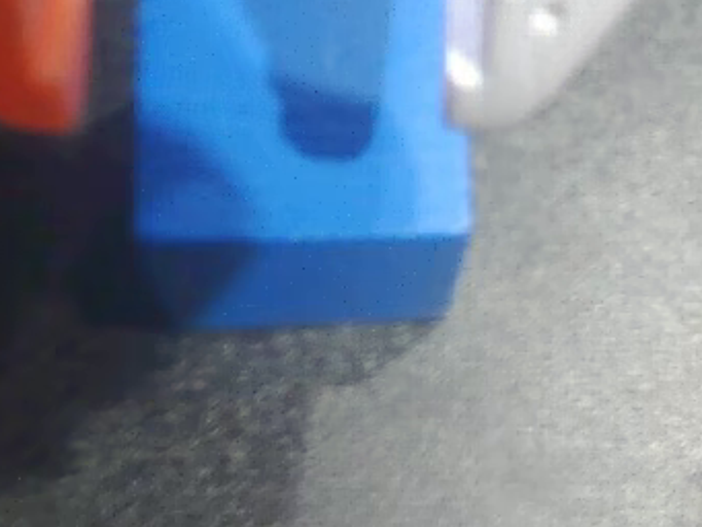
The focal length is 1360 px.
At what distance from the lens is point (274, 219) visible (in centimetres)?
7.8

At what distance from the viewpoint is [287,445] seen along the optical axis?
9.3 centimetres

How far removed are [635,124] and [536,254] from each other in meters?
0.013

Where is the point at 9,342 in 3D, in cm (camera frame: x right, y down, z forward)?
(-2.3, 0.5, 9.3)

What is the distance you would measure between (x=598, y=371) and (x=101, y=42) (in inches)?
1.70

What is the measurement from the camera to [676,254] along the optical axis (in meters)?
0.098

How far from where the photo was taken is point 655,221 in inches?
3.90

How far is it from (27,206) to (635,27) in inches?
1.88

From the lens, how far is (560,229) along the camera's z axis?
0.098 meters

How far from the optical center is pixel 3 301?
94 mm

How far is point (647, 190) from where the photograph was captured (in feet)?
0.327

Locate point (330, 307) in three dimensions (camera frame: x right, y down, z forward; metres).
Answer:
(-0.001, 0.003, 0.091)

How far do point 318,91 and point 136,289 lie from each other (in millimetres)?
23

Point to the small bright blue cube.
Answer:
[297,134]

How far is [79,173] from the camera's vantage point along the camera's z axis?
0.097 m
